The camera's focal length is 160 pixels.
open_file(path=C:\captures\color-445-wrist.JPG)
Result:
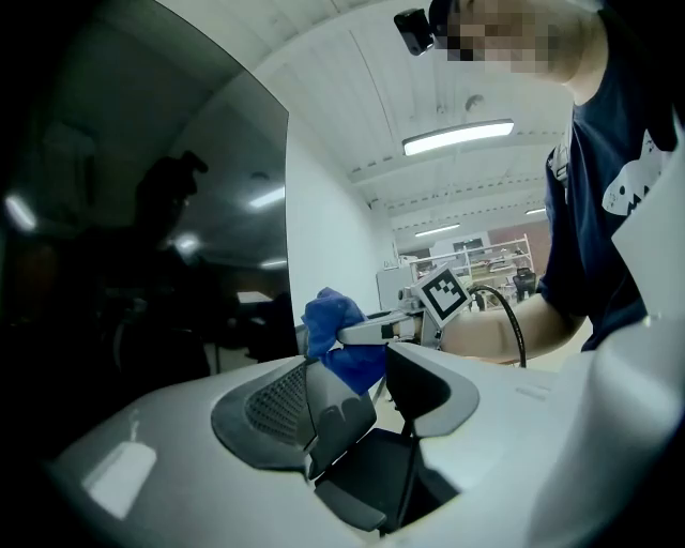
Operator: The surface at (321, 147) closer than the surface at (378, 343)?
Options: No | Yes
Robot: No
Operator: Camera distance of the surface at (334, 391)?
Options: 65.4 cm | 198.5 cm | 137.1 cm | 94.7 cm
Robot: 65.4 cm
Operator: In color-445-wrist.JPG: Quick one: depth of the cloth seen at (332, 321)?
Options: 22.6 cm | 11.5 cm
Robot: 22.6 cm
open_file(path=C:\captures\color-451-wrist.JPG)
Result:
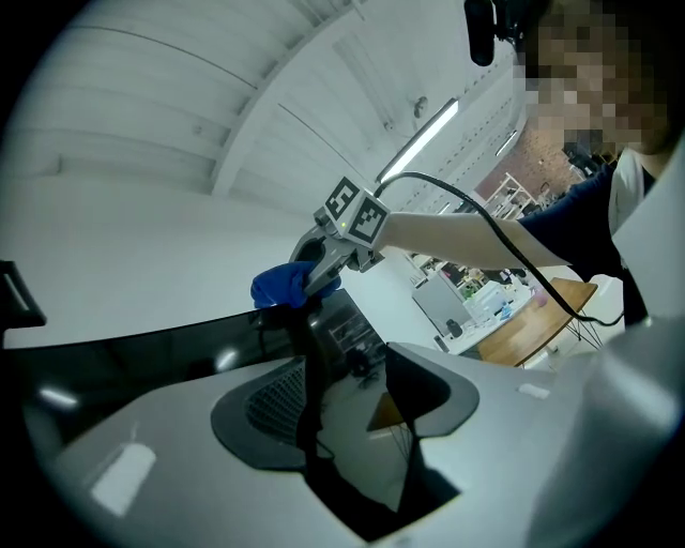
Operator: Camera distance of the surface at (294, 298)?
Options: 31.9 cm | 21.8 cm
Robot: 21.8 cm
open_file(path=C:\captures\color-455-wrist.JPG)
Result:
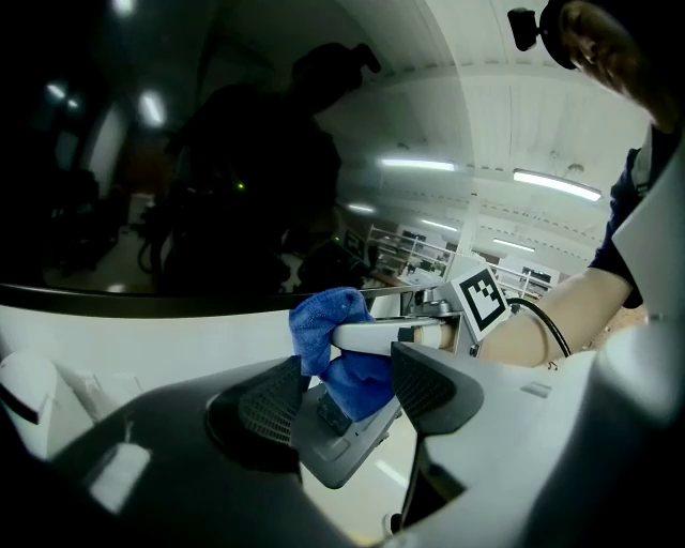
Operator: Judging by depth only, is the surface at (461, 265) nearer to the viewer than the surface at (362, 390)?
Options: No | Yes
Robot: No
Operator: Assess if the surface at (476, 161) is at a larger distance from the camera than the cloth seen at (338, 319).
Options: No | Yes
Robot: Yes
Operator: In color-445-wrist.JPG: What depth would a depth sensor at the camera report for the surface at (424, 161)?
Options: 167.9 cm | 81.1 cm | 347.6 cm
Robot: 167.9 cm
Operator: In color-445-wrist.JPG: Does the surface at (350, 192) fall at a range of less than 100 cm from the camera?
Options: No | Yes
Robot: No
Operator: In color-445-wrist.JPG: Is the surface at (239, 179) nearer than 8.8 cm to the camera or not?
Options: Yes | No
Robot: No
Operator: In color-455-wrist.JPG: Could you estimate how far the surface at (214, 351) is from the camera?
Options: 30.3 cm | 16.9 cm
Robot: 30.3 cm
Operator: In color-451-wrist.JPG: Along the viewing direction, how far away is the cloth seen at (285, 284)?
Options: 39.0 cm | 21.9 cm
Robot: 21.9 cm
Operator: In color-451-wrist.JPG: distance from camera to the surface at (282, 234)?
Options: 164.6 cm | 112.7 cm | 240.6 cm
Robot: 112.7 cm
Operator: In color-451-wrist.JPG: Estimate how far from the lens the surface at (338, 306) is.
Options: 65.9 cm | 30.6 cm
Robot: 30.6 cm
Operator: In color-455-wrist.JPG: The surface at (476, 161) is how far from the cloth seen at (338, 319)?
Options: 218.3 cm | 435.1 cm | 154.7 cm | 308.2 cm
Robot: 308.2 cm
